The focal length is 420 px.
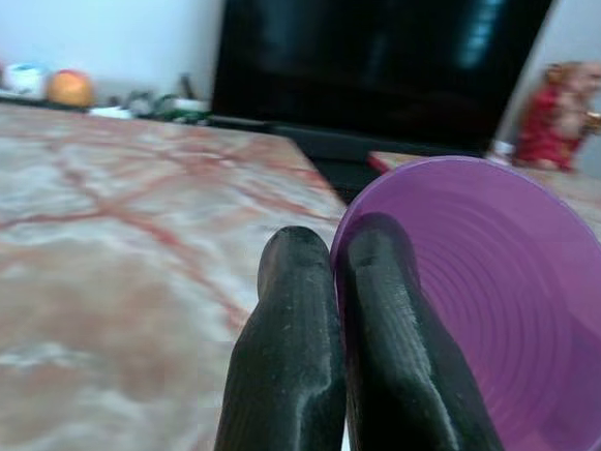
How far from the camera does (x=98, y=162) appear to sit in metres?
0.522

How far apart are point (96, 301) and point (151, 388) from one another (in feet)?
0.305

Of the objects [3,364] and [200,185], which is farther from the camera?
[200,185]

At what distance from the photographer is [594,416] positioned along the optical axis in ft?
0.298

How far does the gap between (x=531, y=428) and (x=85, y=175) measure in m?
0.503

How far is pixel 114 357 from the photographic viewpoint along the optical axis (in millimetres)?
269

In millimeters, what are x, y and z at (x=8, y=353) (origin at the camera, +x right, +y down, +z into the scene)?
(-181, 80, 256)

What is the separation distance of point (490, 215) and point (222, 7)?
1.061 m

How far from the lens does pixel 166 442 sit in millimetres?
228

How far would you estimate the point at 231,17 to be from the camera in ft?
3.352

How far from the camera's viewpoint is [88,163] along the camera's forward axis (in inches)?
20.19

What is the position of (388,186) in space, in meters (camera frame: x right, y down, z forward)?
(0.024, -0.011, 0.114)

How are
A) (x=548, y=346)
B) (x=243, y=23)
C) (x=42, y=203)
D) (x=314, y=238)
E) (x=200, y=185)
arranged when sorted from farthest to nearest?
1. (x=243, y=23)
2. (x=200, y=185)
3. (x=42, y=203)
4. (x=548, y=346)
5. (x=314, y=238)

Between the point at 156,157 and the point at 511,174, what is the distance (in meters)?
0.533

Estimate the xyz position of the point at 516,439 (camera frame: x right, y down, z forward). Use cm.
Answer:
(5.4, 5.4, 10.3)

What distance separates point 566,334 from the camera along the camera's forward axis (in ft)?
0.355

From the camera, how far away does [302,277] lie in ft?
0.236

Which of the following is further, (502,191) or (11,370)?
(11,370)

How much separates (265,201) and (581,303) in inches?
17.21

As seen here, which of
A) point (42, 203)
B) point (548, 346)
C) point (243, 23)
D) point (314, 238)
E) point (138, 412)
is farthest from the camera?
point (243, 23)

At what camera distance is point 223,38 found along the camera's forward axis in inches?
41.12

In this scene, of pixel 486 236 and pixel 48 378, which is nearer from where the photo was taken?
pixel 486 236

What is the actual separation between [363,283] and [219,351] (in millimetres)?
243
